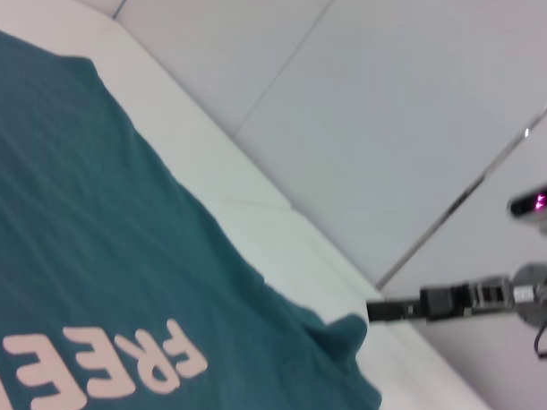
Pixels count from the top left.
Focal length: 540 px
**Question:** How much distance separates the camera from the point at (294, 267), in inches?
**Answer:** 27.1 inches, roughly.

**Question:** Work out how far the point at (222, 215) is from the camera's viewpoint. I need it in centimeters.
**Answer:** Maybe 66.5 centimeters.

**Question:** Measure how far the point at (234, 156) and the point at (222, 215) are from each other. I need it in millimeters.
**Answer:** Approximately 264 millimeters.

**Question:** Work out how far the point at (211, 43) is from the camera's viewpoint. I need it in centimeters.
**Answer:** Close to 100.9 centimeters.

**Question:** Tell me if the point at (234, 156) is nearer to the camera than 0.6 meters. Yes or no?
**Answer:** No.

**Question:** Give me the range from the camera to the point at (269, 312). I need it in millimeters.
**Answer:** 518 millimeters from the camera.

